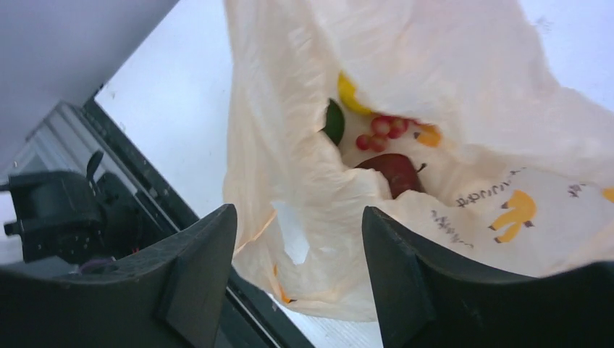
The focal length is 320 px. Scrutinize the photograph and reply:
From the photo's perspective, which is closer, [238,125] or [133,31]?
[238,125]

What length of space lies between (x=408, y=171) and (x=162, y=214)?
1.069ft

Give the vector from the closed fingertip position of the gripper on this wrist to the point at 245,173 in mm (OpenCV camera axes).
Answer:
(-41, -18, 84)

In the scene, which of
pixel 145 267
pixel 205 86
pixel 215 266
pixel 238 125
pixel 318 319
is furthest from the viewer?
pixel 205 86

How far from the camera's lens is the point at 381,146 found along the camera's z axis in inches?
14.12

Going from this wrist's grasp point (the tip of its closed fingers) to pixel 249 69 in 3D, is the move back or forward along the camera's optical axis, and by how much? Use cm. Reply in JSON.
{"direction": "forward", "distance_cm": 5.8}

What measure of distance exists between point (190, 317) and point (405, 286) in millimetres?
62

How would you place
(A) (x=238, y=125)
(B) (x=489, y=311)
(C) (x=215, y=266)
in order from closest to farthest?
(B) (x=489, y=311)
(C) (x=215, y=266)
(A) (x=238, y=125)

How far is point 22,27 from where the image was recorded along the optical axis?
1.458ft

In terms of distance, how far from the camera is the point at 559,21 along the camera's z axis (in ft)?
1.141

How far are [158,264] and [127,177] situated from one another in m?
0.447

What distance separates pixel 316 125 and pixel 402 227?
4.38 inches

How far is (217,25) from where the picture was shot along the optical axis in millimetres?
493

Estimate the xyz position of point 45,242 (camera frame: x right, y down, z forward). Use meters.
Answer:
(-0.253, 0.067, 0.302)

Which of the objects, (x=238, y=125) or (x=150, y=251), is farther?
(x=238, y=125)

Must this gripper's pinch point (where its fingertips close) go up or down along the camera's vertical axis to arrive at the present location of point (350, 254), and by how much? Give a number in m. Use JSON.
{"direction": "down", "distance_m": 0.043}

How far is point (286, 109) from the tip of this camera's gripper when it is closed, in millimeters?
87

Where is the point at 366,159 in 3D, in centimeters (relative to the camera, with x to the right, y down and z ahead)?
(7.0, -1.6, 35.7)

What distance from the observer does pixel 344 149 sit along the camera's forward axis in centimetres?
37.1

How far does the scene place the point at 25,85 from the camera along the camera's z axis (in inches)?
19.32

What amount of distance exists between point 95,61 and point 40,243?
0.372 m

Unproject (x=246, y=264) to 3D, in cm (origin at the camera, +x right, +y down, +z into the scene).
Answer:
(-4.6, 7.3, 25.1)

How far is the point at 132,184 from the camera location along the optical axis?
457 millimetres

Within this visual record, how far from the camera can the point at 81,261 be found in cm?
34.8

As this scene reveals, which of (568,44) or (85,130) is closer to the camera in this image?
(568,44)

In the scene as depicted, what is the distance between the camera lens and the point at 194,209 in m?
0.417

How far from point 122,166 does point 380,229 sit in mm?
468
